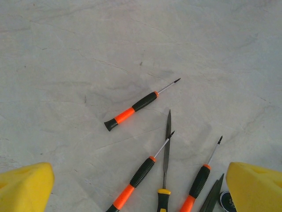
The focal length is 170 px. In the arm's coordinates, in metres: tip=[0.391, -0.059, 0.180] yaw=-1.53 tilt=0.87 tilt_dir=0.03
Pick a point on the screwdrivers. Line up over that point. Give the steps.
Screwdrivers: at (132, 108)
Where the gripper would land: (137, 179)
Error right in the image ~ -0.007 m
Error up in the image ~ 0.099 m
Image right, in the arm's axes = (cos(yaw), sin(yaw)) = (cos(-1.53), sin(-1.53)) = (0.041, -0.999)
Image up, in the arm's axes = (-sin(yaw), cos(yaw)) = (0.999, 0.041)
Move = error right * image right + error up * image up = -0.007 * (0.041, -0.999) + 0.099 * (0.999, 0.041) = (0.099, 0.011) m
Goal = tip + move = (0.391, -0.059) + (0.099, 0.011) = (0.490, -0.048) m
Distance to move = sqrt(0.099**2 + 0.011**2) = 0.100 m
Lined up before the move (within 0.02 m)? 0.100 >= 0.02, so no
